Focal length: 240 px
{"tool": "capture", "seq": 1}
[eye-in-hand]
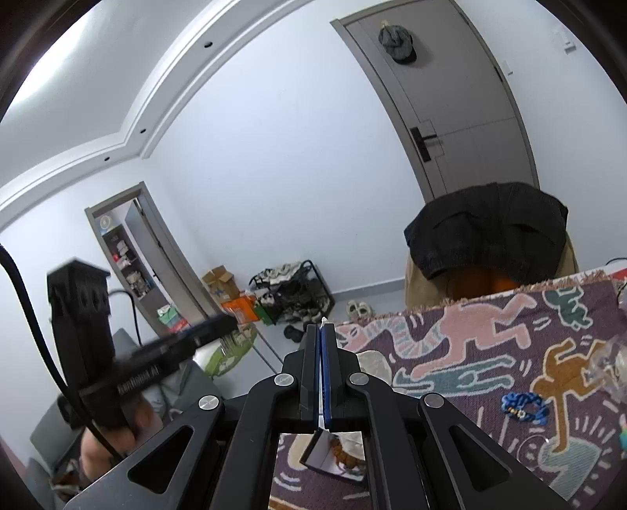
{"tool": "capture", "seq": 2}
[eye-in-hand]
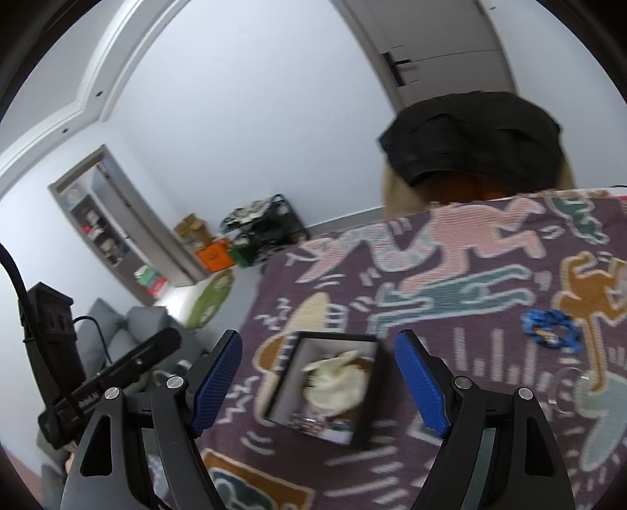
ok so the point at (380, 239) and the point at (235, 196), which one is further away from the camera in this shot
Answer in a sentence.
Seen from the camera, of the point at (380, 239) and the point at (235, 196) the further one is the point at (235, 196).
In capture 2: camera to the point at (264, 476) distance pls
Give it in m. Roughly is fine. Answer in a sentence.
The point at (264, 476) sits 0.2 m from the camera.
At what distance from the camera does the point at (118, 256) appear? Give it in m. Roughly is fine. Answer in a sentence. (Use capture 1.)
Along the camera's viewing axis, the point at (118, 256) is 2.9 m out.
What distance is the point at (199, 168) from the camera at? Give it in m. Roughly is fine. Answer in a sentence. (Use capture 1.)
Along the camera's viewing axis, the point at (199, 168) is 1.9 m out.
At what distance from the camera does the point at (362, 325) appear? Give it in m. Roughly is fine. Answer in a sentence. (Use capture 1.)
The camera is separated from the point at (362, 325) by 0.5 m.
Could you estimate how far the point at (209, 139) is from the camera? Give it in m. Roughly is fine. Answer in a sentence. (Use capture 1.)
The distance from the camera to the point at (209, 139) is 1.8 m.
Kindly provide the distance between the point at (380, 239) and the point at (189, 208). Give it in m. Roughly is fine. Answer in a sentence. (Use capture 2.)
distance from the point at (380, 239) to the point at (189, 208) is roughly 2.4 m
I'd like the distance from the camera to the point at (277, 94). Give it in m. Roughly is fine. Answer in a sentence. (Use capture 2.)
The point at (277, 94) sits 1.3 m from the camera.
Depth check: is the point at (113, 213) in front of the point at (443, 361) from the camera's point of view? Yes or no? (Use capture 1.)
no
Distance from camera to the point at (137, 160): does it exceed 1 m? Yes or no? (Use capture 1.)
yes
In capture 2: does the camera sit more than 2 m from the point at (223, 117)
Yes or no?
no
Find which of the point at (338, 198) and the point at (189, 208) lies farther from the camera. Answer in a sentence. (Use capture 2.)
Of the point at (338, 198) and the point at (189, 208), the one with the larger depth is the point at (189, 208).
